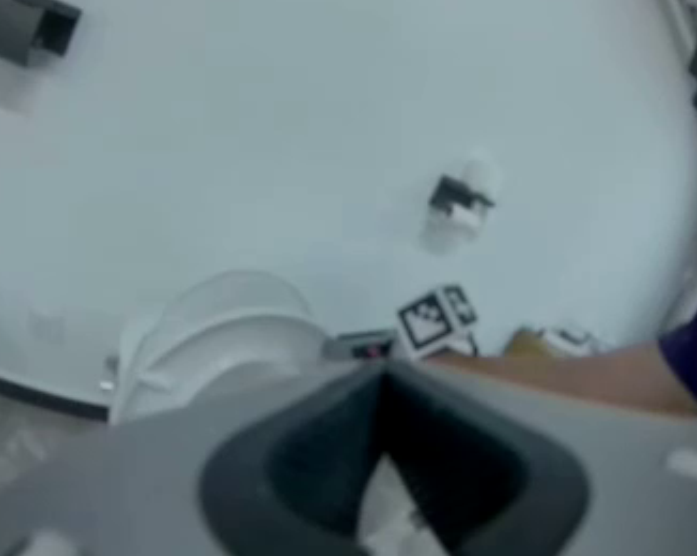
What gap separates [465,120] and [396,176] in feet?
0.859

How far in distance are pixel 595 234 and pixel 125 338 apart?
186.0 centimetres

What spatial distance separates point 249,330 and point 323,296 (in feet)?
1.308

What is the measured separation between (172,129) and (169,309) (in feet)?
1.215

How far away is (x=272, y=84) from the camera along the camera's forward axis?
59.0cm

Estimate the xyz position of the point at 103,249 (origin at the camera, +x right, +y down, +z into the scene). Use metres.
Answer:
(-0.558, -0.042, 0.652)

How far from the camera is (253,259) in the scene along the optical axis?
79.2cm

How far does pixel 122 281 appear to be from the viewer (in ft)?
2.313

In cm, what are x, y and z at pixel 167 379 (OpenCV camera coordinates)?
(-28.5, 16.9, 49.1)

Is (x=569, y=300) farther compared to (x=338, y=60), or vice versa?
(x=569, y=300)

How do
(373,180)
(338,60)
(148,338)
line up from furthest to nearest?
(373,180) > (338,60) > (148,338)

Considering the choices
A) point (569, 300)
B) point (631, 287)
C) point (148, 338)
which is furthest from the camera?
point (631, 287)

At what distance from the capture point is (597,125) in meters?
0.997

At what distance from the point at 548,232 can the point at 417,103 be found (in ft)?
2.789

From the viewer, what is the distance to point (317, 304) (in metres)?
0.935

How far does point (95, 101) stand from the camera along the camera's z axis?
0.490m

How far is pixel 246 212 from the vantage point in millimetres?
725

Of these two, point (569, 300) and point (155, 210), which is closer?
point (155, 210)

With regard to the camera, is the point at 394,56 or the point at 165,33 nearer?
the point at 165,33

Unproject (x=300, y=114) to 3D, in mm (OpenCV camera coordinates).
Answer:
(-112, -355, 644)

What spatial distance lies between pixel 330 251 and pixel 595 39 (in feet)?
4.071

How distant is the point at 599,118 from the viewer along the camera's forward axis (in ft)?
3.219

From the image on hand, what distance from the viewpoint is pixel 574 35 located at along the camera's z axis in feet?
2.440
